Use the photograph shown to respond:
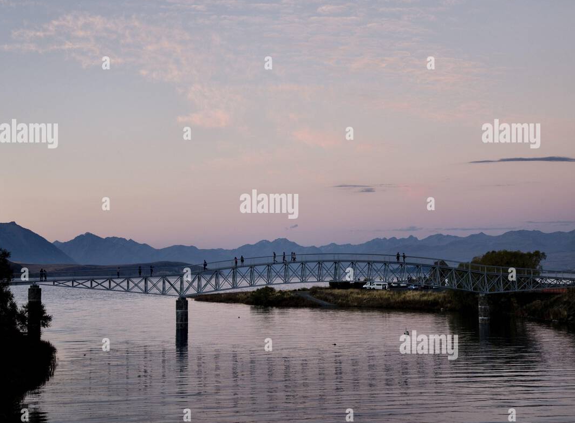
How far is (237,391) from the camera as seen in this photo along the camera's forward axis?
48435 millimetres

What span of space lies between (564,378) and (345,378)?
18.1 meters

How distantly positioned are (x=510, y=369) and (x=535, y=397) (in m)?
13.1

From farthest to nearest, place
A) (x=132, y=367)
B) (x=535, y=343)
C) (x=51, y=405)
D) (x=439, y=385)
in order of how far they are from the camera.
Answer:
(x=535, y=343) > (x=132, y=367) > (x=439, y=385) > (x=51, y=405)

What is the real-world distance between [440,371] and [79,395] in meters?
31.2

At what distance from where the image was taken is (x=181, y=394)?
4726 cm

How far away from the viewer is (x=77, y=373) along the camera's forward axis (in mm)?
56046

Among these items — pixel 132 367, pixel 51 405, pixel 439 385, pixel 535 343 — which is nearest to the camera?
pixel 51 405

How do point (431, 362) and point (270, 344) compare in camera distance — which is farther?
point (270, 344)

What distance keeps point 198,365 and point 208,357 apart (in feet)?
21.9

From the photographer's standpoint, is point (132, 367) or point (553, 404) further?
point (132, 367)

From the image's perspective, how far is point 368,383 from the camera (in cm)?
5200

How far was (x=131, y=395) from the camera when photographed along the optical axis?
4669 cm

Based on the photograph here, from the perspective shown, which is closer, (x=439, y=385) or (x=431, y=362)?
(x=439, y=385)

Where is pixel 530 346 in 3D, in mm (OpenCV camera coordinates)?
(27719, 15479, 75285)

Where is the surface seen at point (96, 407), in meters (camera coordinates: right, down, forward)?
(-12.33, 12.67, 41.71)

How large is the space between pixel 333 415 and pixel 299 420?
2556mm

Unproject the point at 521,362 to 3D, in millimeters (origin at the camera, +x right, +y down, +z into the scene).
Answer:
(22640, 14610, 63844)

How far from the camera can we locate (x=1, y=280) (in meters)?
69.5

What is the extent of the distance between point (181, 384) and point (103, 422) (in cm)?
1471

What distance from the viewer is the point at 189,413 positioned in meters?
39.6

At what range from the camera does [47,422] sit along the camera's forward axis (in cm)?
3647

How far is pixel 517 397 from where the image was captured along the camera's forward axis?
4588cm
